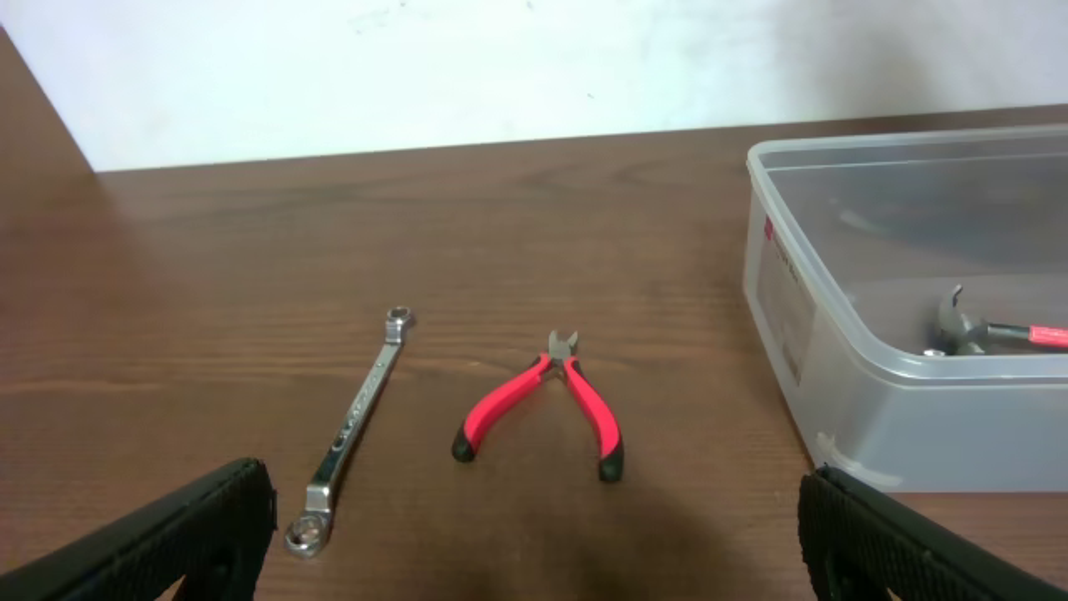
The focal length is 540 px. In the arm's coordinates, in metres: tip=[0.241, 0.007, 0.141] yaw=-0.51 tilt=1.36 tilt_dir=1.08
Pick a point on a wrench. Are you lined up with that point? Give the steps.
Wrench: at (309, 528)
Where the gripper would land if lowered straight down: below the image
Error right in the image ≈ -0.121 m
Error up in the image ≈ 0.081 m
Image right, in the arm's axes = (cos(yaw), sin(yaw)) = (cos(-0.51), sin(-0.51)) = (0.873, -0.488)
Image up, in the arm's axes = (-sin(yaw), cos(yaw)) = (0.488, 0.873)
Move = error right × image right + error up × image up = -0.121 × (0.873, -0.488) + 0.081 × (0.488, 0.873) = (-0.066, 0.130) m
Goal = tip + move = (0.241, 0.007) + (-0.066, 0.130) = (0.175, 0.137) m
Length of the move = √((-0.066)² + 0.130²) = 0.146 m
Lined up (within 0.02 m)? 0.146 ≥ 0.02, so no
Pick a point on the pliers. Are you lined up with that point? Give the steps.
Pliers: at (558, 361)
Where the gripper would land if lowered straight down: below the image
Error right in the image ≈ 0.001 m
Error up in the image ≈ 0.179 m
Image right, in the arm's axes = (cos(yaw), sin(yaw)) = (cos(-0.51), sin(-0.51)) = (0.873, -0.488)
Image up, in the arm's axes = (-sin(yaw), cos(yaw)) = (0.488, 0.873)
Move = error right × image right + error up × image up = 0.001 × (0.873, -0.488) + 0.179 × (0.488, 0.873) = (0.088, 0.156) m
Goal = tip + move = (0.241, 0.007) + (0.088, 0.156) = (0.329, 0.163) m
Length of the move = √(0.088² + 0.156²) = 0.179 m
Lined up (within 0.02 m)? 0.179 ≥ 0.02, so no
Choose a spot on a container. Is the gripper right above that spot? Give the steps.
Container: at (895, 217)
Where the gripper would land if lowered straight down: below the image
Error right in the image ≈ 0.216 m
Error up in the image ≈ 0.243 m
Image right, in the arm's axes = (cos(yaw), sin(yaw)) = (cos(-0.51), sin(-0.51)) = (0.873, -0.488)
Image up, in the arm's axes = (-sin(yaw), cos(yaw)) = (0.488, 0.873)
Move = error right × image right + error up × image up = 0.216 × (0.873, -0.488) + 0.243 × (0.488, 0.873) = (0.307, 0.107) m
Goal = tip + move = (0.241, 0.007) + (0.307, 0.107) = (0.548, 0.114) m
Length of the move = √(0.307² + 0.107²) = 0.325 m
Lined up (within 0.02 m)? 0.325 ≥ 0.02, so no
